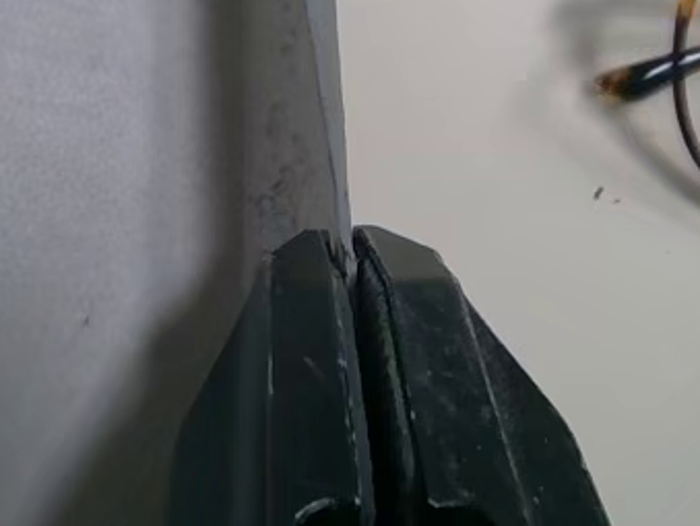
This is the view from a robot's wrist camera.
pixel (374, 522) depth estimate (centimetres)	6.7
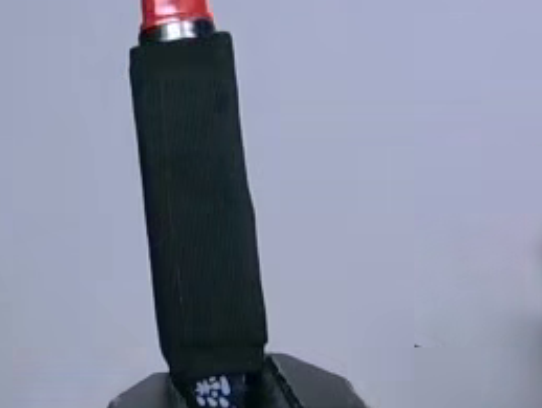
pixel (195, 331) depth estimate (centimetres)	9.6
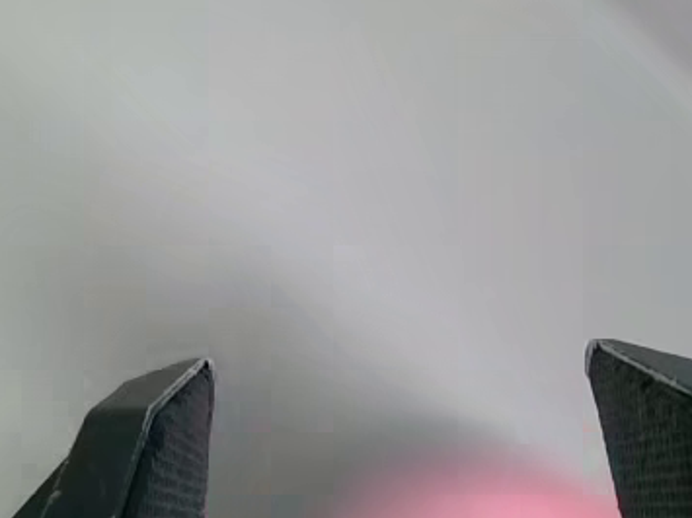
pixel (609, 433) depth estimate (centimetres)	9.7
